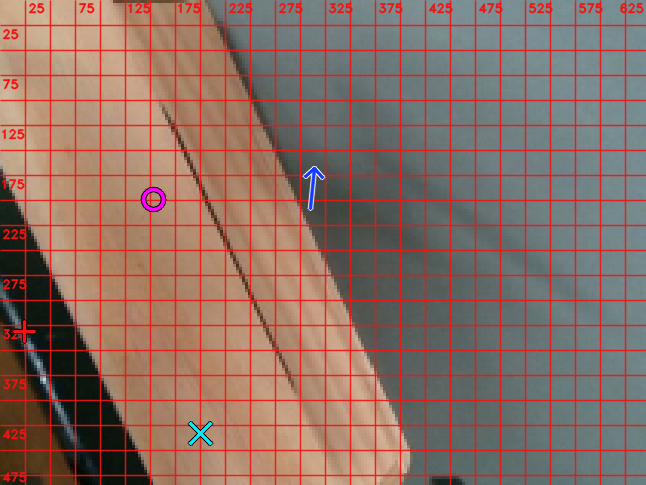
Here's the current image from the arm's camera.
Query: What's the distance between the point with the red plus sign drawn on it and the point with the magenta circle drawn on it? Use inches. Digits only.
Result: 3.4
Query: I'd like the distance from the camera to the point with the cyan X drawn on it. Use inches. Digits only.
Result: 7.6
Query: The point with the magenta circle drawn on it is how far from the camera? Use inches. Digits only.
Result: 8.0
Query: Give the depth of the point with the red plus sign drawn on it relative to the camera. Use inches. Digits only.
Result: 4.9
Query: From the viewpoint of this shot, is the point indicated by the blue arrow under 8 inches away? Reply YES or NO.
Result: NO.
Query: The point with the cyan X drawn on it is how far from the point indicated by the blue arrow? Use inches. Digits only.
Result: 9.3
